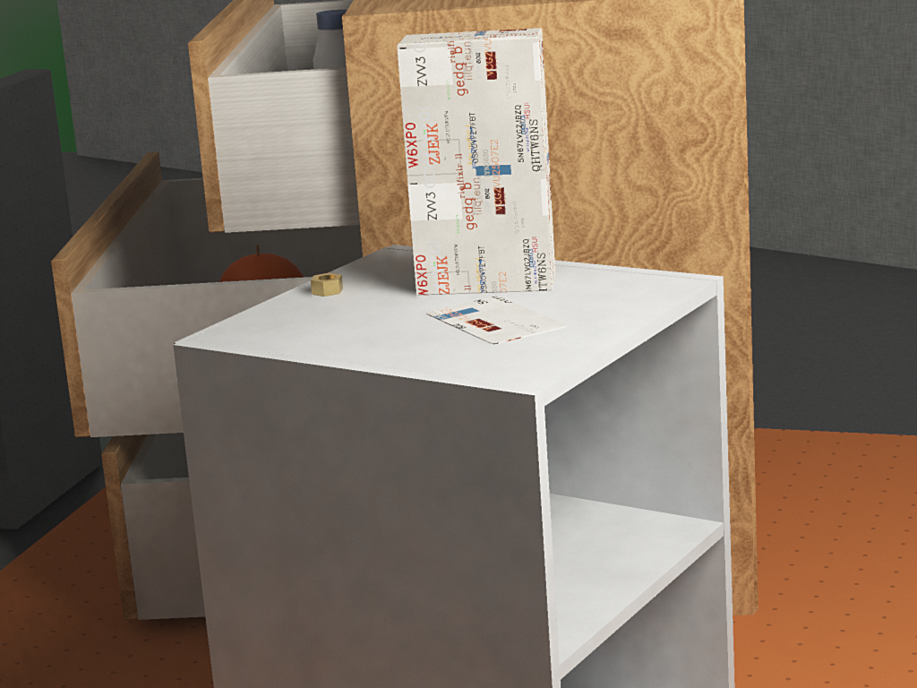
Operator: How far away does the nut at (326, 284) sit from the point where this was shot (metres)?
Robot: 1.29
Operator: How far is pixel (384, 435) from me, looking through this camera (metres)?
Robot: 1.14
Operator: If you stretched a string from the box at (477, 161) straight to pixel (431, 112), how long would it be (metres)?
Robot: 0.04
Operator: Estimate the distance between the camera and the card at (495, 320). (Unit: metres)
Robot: 1.21
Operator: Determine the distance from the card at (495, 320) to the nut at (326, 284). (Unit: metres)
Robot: 0.14
